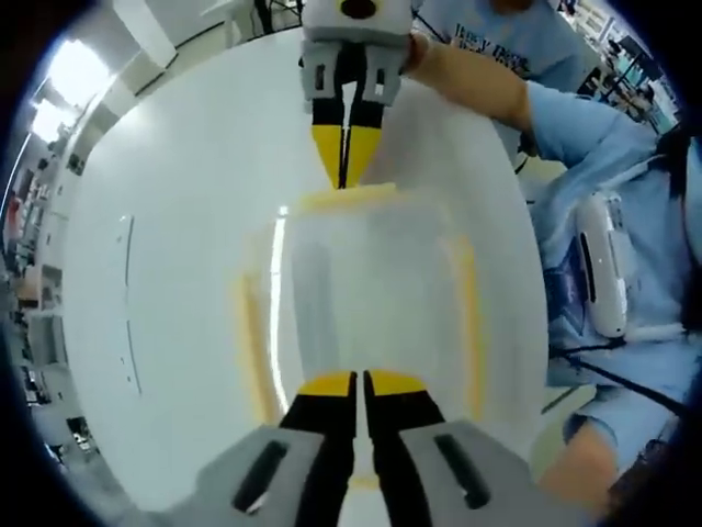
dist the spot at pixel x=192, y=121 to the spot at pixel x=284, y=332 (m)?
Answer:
about 0.386 metres
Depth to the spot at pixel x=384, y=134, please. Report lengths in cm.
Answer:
about 23.8 centimetres
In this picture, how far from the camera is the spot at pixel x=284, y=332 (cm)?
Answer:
about 20.7 centimetres
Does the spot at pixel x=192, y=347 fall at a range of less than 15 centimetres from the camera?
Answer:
no
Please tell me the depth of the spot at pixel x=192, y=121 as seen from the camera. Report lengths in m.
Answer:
about 0.270 metres
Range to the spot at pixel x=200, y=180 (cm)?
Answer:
about 24.3 centimetres
